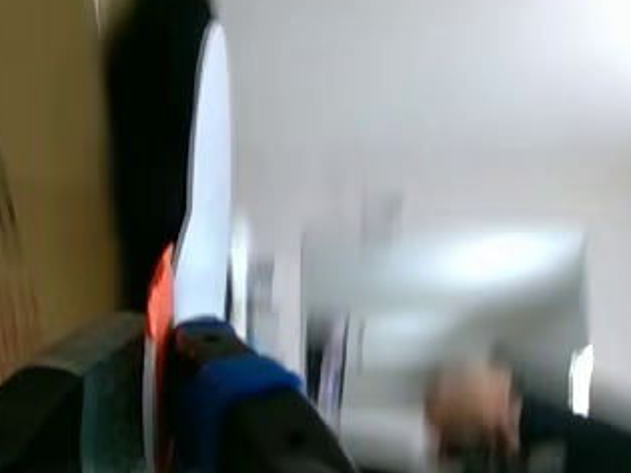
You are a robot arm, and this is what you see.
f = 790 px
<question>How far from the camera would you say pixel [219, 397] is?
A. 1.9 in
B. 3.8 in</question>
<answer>B. 3.8 in</answer>
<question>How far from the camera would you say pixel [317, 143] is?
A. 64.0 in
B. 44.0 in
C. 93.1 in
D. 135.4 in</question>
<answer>C. 93.1 in</answer>
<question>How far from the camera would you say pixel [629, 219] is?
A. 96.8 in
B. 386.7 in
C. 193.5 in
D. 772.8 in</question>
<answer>A. 96.8 in</answer>
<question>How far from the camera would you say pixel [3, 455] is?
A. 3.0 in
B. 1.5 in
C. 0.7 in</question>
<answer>A. 3.0 in</answer>
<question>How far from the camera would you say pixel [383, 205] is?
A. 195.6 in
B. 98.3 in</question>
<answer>B. 98.3 in</answer>
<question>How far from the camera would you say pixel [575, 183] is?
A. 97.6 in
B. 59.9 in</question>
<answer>A. 97.6 in</answer>
